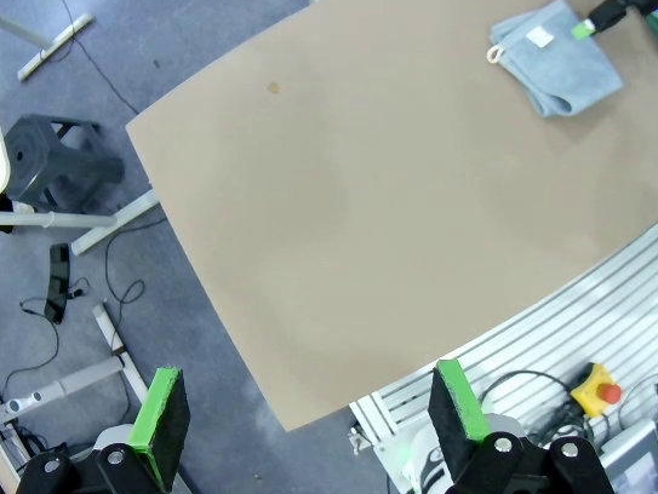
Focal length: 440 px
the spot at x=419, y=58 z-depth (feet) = 2
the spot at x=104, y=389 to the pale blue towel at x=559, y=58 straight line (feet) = 6
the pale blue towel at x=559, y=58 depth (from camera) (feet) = 2
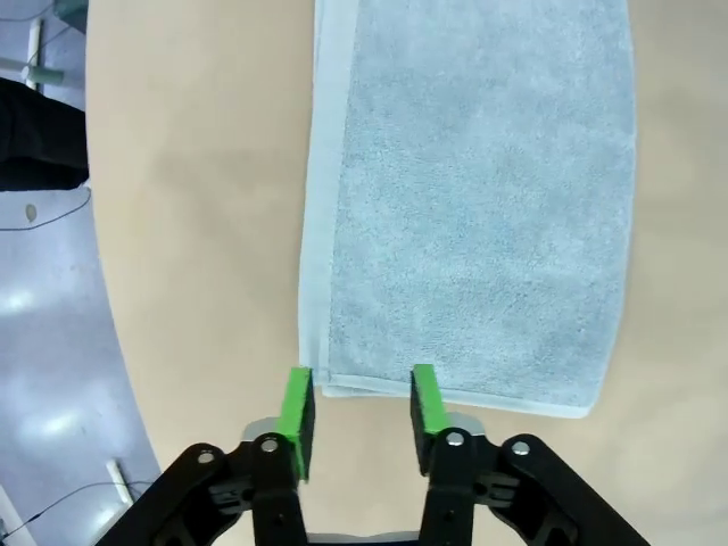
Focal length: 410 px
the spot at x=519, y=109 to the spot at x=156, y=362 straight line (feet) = 1
